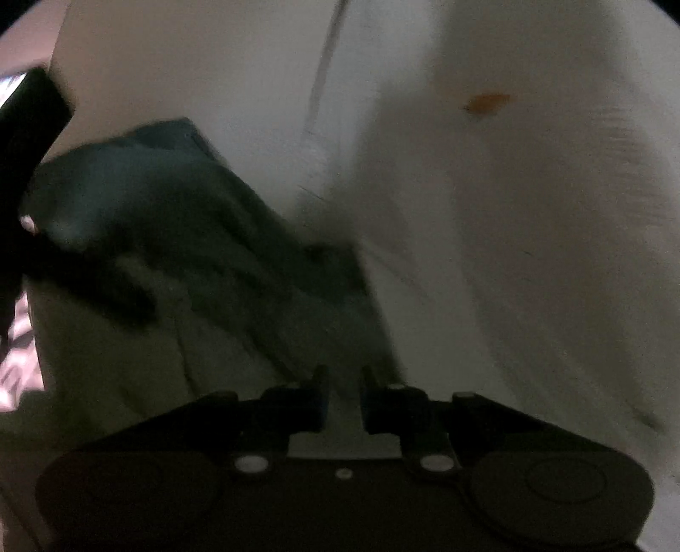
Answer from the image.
Looking at this photo, what's the depth of the spot at pixel x=127, y=450?
[a] 3.5 cm
[b] 1.6 cm
[c] 5.1 cm
[d] 2.4 cm
Answer:
[c] 5.1 cm
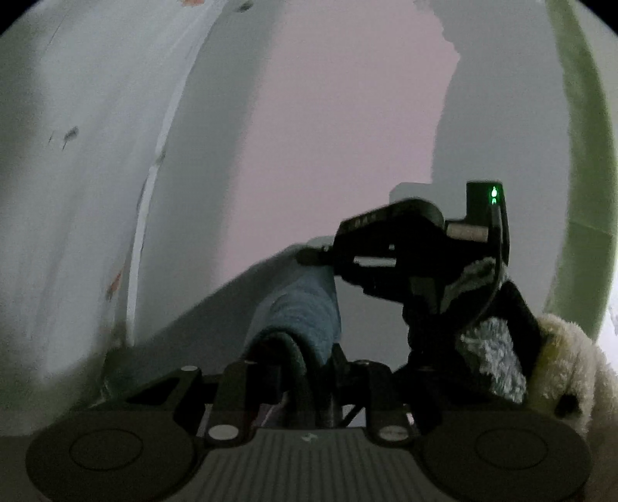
Looking at this photo, what's the depth of the spot at pixel x=180, y=316?
[a] 32.9 cm
[b] 77.3 cm
[c] 50.4 cm
[d] 118.6 cm
Answer:
[c] 50.4 cm
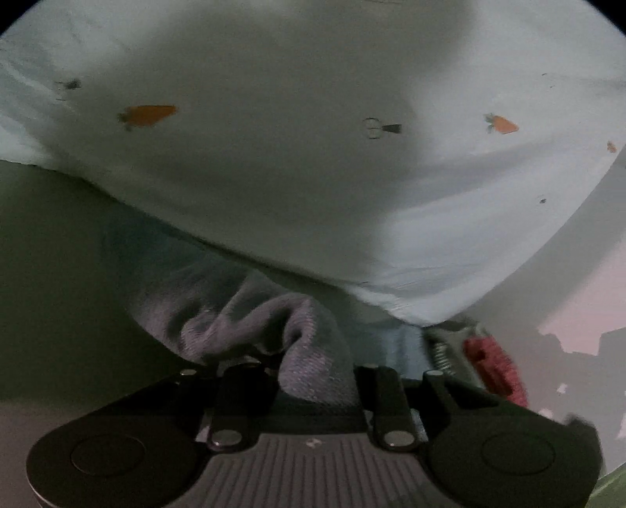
Looking at this photo, what's the depth of the spot at pixel x=520, y=297?
[a] 150.8 cm
[b] 71.5 cm
Answer:
[b] 71.5 cm
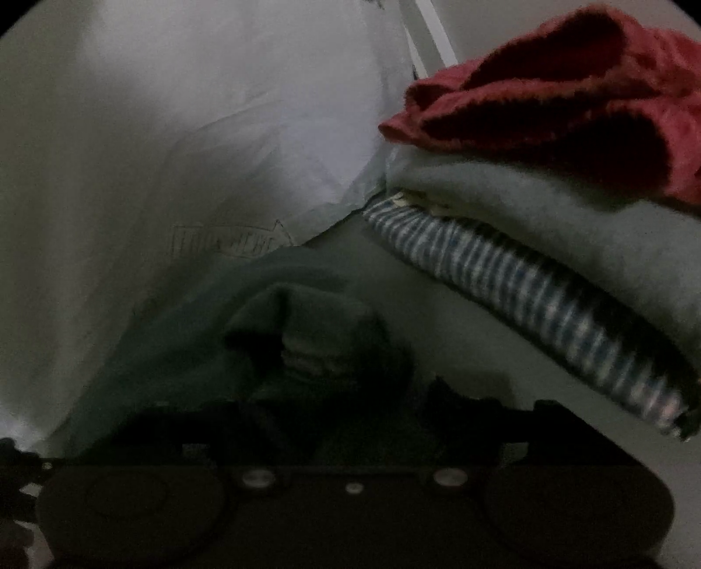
Looking at this photo, what's the depth of the spot at pixel x=260, y=218?
[a] 30.9 cm
[b] 123.7 cm
[c] 61.9 cm
[d] 15.5 cm
Answer:
[a] 30.9 cm
